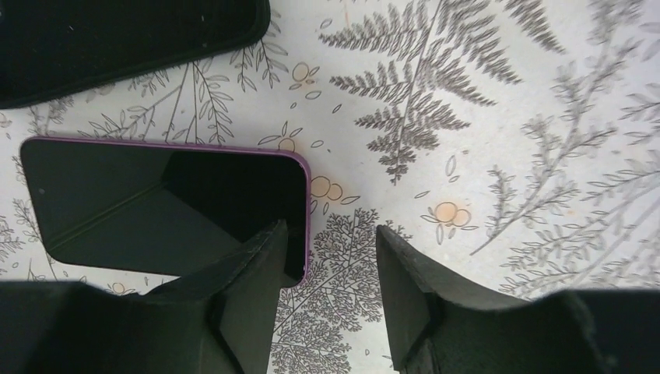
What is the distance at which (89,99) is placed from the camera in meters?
0.16

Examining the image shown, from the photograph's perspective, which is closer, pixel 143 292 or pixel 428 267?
pixel 428 267

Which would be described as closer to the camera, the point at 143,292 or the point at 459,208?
the point at 459,208

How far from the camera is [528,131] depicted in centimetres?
13.9

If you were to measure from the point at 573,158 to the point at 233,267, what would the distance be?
0.14 metres

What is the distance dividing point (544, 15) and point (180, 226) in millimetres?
184

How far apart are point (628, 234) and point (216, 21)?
0.658ft

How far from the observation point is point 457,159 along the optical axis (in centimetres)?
14.7

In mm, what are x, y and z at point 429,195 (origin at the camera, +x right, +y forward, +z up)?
(45, 154, -2)

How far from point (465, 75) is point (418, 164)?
41mm

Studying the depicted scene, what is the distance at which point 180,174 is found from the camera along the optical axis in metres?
0.16

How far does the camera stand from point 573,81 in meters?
0.13

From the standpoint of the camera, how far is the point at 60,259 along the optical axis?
183 millimetres

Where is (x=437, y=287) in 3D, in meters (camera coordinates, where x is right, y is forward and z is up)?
(0.025, 0.080, -0.023)

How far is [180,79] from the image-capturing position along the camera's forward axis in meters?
0.15

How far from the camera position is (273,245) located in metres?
0.12

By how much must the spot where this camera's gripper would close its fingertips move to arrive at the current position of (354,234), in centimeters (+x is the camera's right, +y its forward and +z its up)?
(1.3, 1.5, -0.3)

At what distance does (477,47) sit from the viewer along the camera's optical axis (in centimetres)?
13.3

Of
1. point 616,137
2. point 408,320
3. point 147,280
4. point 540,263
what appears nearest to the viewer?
point 408,320

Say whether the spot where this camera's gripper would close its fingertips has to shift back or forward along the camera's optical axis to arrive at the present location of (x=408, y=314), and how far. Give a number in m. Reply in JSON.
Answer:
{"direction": "back", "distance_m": 0.069}

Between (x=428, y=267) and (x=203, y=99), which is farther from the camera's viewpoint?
(x=203, y=99)

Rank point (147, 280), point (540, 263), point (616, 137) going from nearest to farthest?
point (616, 137), point (540, 263), point (147, 280)

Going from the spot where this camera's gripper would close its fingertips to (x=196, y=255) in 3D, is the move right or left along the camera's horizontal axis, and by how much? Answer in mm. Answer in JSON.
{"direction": "left", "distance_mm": 68}

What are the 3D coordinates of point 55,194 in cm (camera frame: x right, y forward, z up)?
(-14.3, 17.2, -0.2)

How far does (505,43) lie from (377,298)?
0.13 metres

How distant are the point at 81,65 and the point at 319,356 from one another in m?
0.19

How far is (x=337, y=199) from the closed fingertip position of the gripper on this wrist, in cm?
1.9
